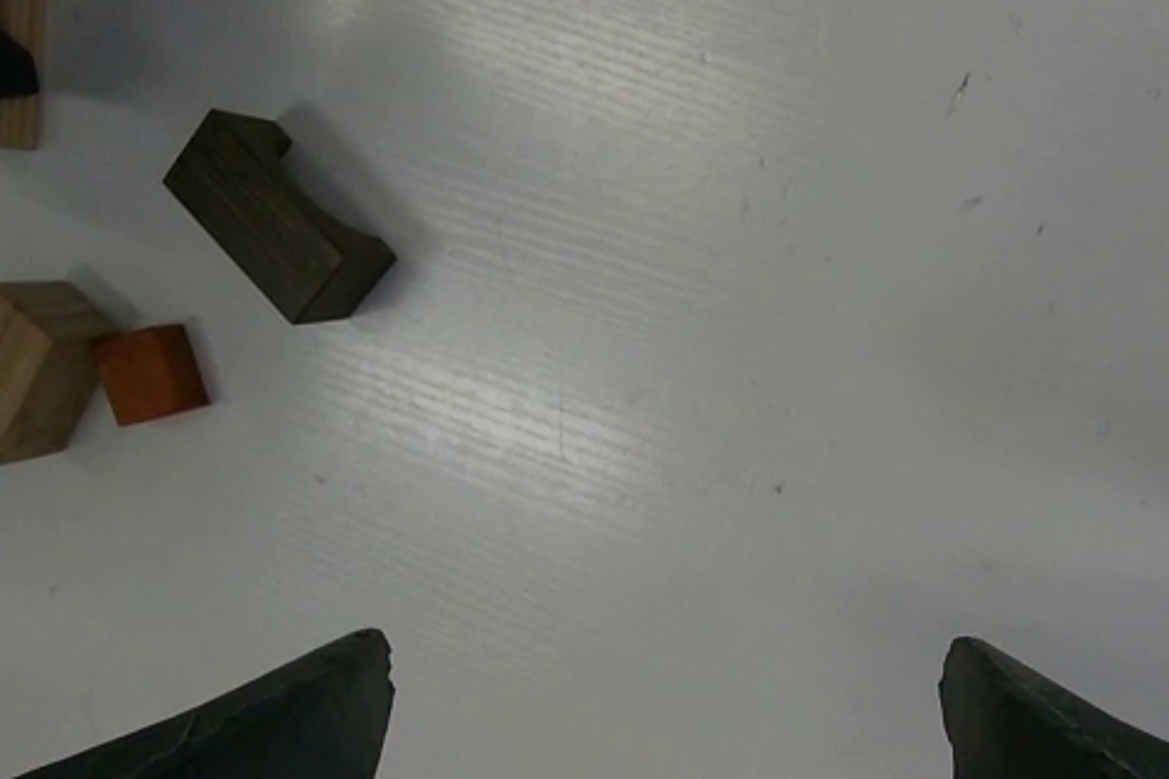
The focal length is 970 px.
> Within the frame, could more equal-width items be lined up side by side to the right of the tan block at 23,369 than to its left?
Yes.
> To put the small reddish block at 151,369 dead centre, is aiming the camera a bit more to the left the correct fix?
Yes.
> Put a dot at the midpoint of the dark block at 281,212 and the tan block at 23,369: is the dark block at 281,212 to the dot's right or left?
Right.
